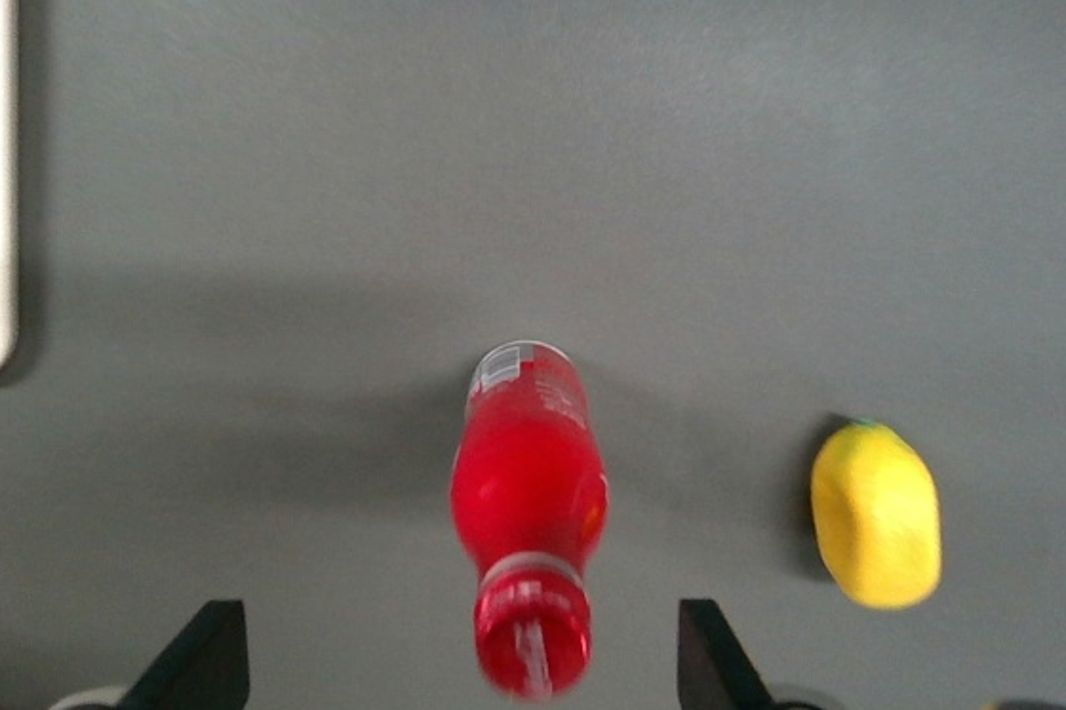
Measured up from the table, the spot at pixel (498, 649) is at 17.9cm.
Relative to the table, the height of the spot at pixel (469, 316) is 0.0cm.
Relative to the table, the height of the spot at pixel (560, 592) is 17.3cm.
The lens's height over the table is 32.1cm.
